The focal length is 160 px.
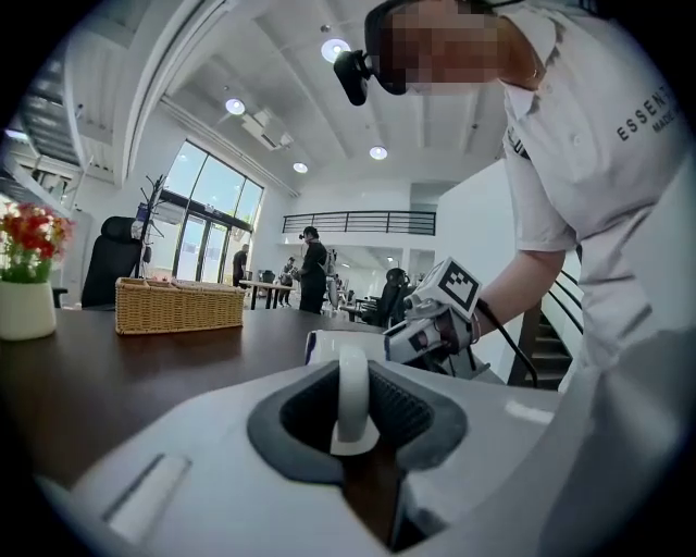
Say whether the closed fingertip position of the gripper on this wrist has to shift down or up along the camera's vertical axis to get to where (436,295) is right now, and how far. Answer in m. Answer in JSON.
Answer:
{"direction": "up", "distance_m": 0.035}

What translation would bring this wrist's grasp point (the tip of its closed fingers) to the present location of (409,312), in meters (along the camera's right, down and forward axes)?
(0.085, -0.003, 0.132)

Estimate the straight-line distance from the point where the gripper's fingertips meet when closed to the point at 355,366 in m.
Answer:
0.02

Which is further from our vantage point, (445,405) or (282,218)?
(282,218)

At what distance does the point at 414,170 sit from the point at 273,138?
4371mm

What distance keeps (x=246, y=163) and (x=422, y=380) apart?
6684 mm

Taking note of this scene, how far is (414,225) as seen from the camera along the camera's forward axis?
4.56 metres

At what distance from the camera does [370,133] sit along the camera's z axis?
149.53 inches

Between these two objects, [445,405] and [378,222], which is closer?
[445,405]

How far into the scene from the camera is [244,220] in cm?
491.6

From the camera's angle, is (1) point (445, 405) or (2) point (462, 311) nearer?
(1) point (445, 405)

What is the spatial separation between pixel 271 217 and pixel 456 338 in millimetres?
6716

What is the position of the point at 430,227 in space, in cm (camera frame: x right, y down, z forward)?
(237.2, -153.7, 440.2)

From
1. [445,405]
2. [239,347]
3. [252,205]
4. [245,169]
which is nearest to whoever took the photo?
[445,405]

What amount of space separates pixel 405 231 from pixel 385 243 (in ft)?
2.28

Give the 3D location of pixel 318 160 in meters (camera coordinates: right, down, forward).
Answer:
(-1.148, -4.430, 5.207)

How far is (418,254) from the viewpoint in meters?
4.54

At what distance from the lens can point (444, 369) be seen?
0.578ft

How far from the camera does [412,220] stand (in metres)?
4.59

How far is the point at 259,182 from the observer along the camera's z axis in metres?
4.93

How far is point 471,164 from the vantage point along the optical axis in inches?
142.92

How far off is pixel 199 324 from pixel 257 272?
5.98m

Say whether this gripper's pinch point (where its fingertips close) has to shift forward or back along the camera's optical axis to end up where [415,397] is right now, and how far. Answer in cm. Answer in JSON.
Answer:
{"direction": "back", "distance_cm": 5.1}

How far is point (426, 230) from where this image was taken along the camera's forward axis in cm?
443.4

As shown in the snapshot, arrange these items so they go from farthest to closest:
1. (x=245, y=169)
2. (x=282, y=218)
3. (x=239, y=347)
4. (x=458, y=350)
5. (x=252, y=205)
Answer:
(x=282, y=218), (x=252, y=205), (x=245, y=169), (x=239, y=347), (x=458, y=350)

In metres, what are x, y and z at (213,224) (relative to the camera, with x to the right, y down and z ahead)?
(-4.205, -1.729, 4.090)

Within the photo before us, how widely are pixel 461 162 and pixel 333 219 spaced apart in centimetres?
456.4
